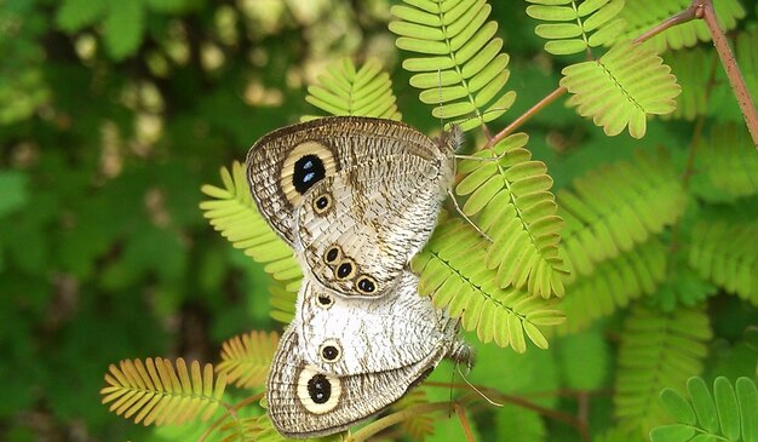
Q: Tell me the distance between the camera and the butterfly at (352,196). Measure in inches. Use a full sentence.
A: The camera is separated from the butterfly at (352,196) by 5.2 inches.
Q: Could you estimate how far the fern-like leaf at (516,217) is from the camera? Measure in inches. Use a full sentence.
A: The fern-like leaf at (516,217) has a depth from the camera of 4.9 inches.
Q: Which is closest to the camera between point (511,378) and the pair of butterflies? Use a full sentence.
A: Out of point (511,378) and the pair of butterflies, closest to the camera is the pair of butterflies.
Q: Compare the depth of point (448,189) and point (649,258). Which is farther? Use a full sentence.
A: Between point (448,189) and point (649,258), the one lying at greater depth is point (649,258).
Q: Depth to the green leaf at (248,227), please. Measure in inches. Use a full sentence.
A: The green leaf at (248,227) lies at roughly 5.7 inches from the camera.
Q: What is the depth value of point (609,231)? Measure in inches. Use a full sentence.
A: The distance from the camera to point (609,231) is 5.8 inches.
